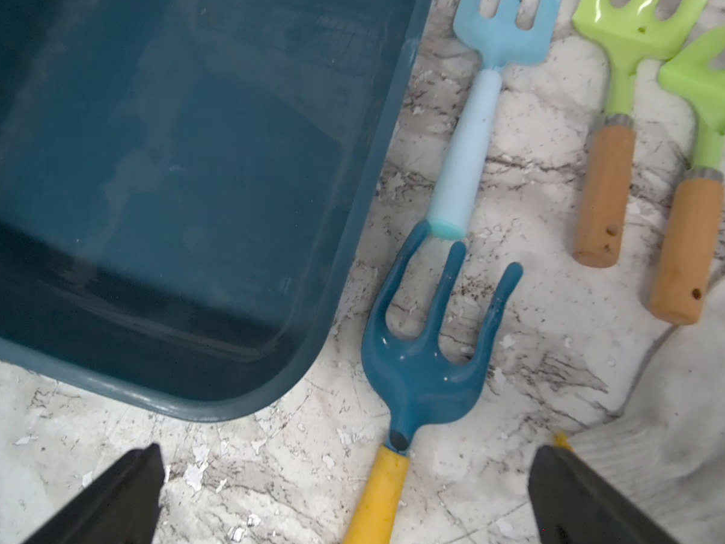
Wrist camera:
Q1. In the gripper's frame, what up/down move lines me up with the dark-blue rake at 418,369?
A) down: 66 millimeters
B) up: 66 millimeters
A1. A) down: 66 millimeters

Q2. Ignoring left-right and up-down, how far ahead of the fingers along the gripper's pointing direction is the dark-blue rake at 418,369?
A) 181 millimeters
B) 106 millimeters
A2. B) 106 millimeters

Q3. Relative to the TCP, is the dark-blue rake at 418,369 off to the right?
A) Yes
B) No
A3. A) Yes

